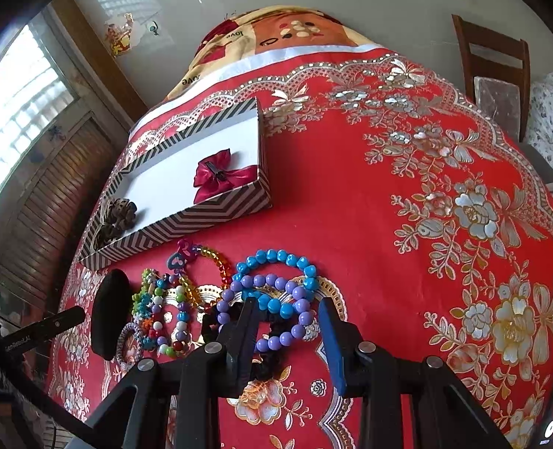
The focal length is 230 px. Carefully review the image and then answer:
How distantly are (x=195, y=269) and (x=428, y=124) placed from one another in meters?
0.321

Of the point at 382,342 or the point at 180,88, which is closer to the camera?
the point at 382,342

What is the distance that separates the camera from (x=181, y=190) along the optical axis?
29.7 centimetres

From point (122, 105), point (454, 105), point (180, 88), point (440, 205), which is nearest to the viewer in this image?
point (440, 205)

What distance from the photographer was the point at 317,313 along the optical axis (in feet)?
0.483

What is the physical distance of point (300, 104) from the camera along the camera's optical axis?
0.338 metres

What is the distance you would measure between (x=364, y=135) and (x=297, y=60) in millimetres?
280

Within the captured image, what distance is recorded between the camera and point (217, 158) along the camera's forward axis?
279 mm

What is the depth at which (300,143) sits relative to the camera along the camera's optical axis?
0.873 feet

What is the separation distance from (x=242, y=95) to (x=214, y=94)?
0.072m

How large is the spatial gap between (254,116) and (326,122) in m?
0.134

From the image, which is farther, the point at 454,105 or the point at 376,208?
the point at 454,105

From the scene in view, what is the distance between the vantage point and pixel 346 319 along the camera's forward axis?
0.137 meters

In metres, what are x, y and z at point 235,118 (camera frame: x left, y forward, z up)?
(0.070, 0.351, 0.181)

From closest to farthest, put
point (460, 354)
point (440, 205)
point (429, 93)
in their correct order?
point (460, 354)
point (440, 205)
point (429, 93)

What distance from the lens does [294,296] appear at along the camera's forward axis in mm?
143

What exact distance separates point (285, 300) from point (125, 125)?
936mm

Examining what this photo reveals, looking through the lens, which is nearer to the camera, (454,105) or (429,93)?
(454,105)

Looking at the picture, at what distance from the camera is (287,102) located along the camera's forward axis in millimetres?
357

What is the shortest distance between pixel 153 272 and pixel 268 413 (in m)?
0.182

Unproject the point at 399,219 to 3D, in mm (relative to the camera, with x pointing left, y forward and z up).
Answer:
(-99, 165, 6)

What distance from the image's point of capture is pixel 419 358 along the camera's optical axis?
0.338 feet

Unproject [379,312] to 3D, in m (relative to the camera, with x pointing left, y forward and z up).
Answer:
(-0.068, 0.132, -0.057)
